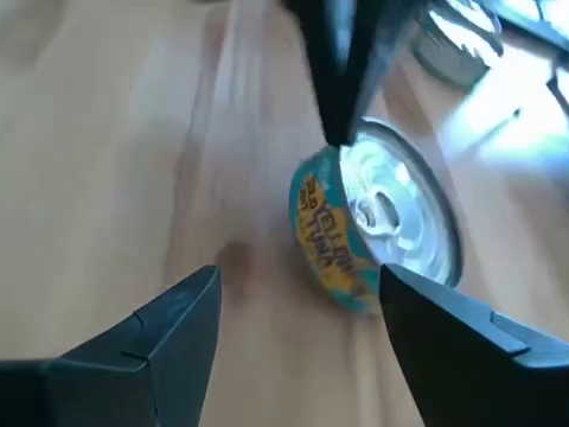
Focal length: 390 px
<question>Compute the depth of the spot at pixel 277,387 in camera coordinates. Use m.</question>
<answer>0.15m</answer>
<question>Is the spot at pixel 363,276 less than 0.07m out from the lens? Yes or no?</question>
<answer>no</answer>
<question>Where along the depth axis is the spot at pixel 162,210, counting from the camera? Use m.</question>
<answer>0.17m</answer>
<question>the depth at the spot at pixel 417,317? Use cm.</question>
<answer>9cm</answer>
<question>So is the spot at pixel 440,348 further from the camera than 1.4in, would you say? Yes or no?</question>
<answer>yes</answer>
